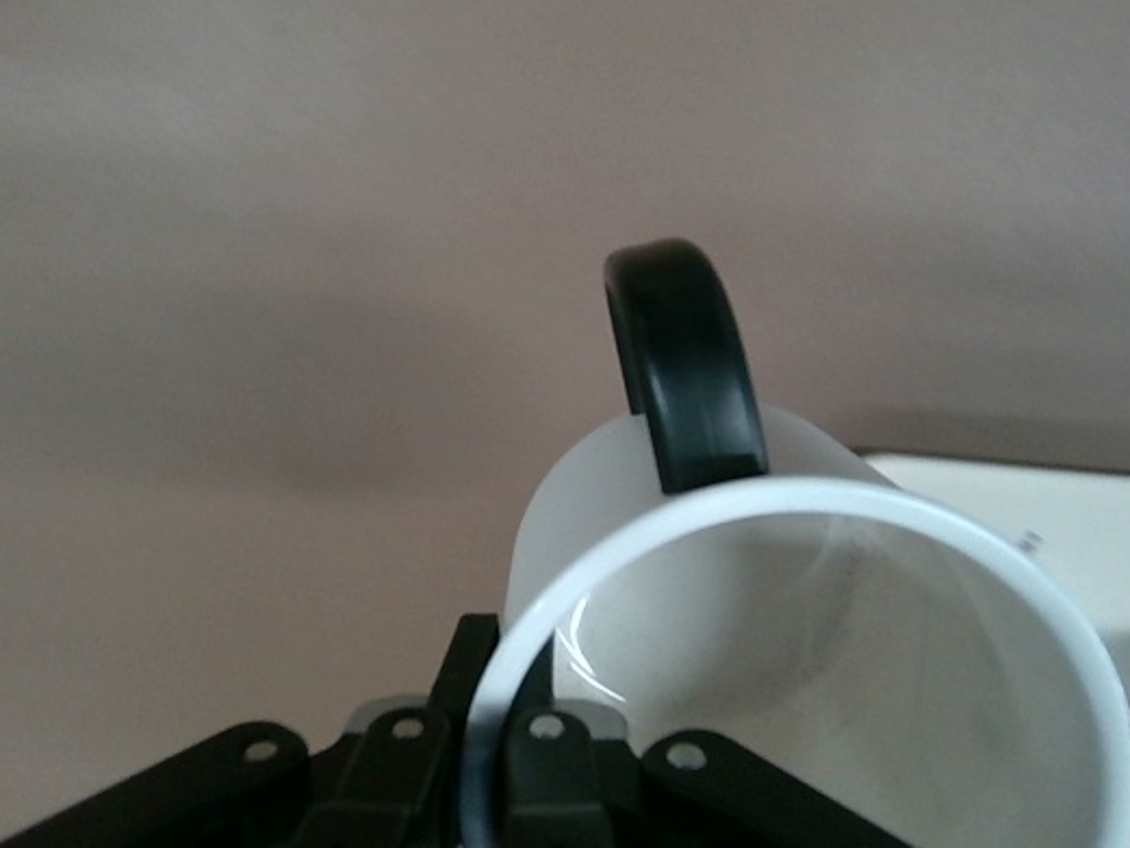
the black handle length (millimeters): 36
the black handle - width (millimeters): 17
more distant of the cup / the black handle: cup
